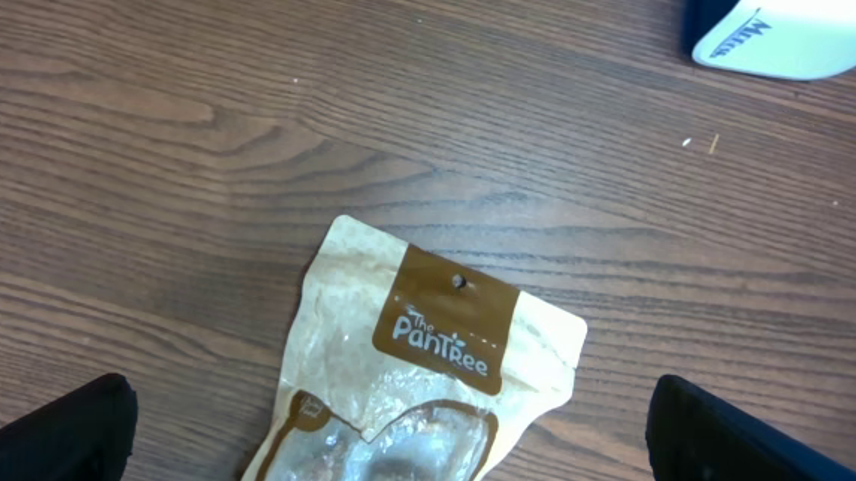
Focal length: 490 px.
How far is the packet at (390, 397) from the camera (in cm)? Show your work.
Actual span ~ 13.8 cm
Endpoints: (284, 357), (513, 444)
Span in the image = sqrt((513 - 284)**2 + (444 - 357)**2) = 245 px
Depth = focal length * actual span / span in the image = 490 * 13.8 / 245 = 27.6 cm
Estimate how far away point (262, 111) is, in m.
0.285
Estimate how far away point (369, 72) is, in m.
0.289
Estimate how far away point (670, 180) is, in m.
0.290
